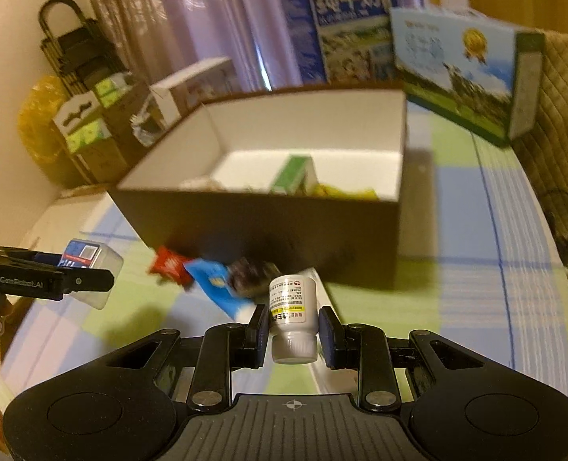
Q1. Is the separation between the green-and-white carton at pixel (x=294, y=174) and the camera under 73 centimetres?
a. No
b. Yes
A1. b

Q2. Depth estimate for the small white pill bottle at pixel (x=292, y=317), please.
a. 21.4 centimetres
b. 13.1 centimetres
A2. b

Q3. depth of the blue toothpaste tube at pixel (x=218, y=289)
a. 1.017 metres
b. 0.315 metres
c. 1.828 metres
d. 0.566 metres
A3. b

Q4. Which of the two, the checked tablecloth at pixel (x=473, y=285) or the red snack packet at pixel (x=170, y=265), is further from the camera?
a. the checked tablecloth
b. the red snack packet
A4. b

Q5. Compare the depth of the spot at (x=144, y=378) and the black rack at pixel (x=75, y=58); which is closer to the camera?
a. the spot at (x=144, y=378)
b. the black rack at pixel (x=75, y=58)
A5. a

